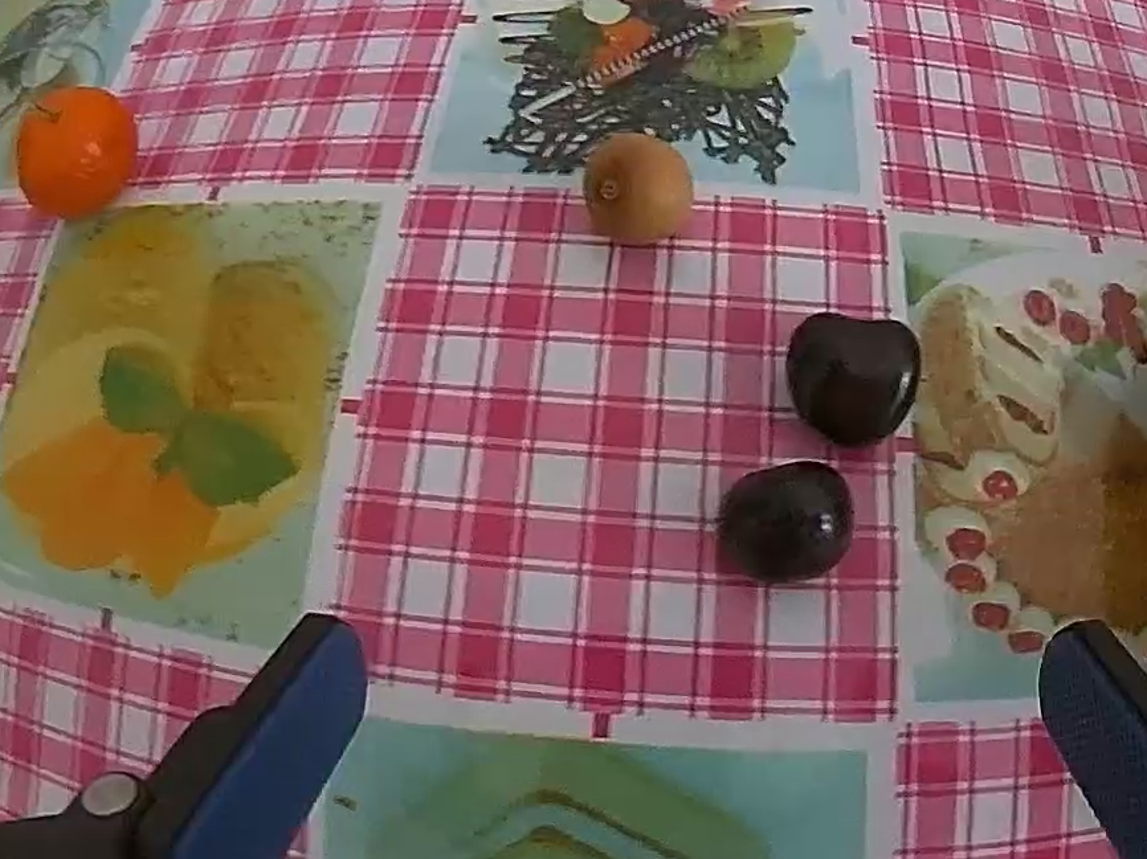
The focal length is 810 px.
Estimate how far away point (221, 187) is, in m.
0.194
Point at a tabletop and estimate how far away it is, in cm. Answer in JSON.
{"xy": [578, 379], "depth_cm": 17.8}
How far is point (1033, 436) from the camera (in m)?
0.179
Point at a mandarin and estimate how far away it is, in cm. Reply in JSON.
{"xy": [77, 150], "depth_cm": 16.7}
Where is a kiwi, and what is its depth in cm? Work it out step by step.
Location: (637, 187)
Edge pixels: (638, 134), (638, 245)
Size in pixels = 245 - 134 = 111 px
True size ~ 2.5 cm
Distance = focal length * true size / size in pixels = 810 * 2.5 / 111 = 18.2 cm
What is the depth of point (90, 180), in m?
0.173
